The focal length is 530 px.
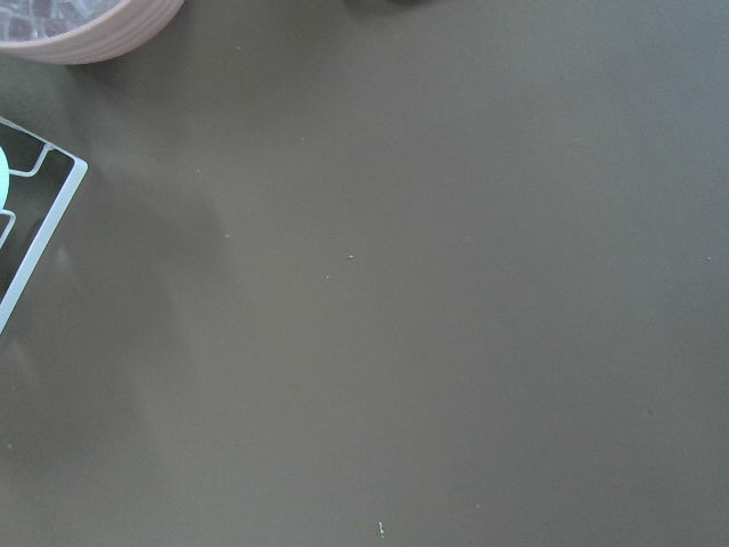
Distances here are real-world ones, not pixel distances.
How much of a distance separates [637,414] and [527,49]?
0.263 metres

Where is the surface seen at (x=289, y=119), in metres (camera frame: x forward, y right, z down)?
(0.375, -0.053, -0.111)

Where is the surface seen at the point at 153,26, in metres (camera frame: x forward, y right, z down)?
(0.345, -0.138, -0.163)

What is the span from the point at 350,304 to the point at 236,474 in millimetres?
142

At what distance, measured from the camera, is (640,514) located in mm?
360

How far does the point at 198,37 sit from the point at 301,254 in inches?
6.80

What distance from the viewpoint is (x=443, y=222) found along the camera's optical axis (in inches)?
14.54

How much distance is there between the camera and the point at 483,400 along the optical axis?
1.198ft

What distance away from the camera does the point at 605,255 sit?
36.5cm

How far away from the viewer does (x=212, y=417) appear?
1.217 feet

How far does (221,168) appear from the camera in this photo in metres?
0.375

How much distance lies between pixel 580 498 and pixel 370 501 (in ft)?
0.470

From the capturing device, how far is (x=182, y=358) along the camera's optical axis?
1.222 feet

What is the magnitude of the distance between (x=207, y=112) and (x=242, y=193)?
0.063 metres

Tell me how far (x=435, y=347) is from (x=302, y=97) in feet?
0.652

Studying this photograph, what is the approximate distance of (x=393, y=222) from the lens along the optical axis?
14.58 inches

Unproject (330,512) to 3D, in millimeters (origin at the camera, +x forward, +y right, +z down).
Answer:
(367, -24, 163)

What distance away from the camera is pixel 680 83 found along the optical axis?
0.366 meters
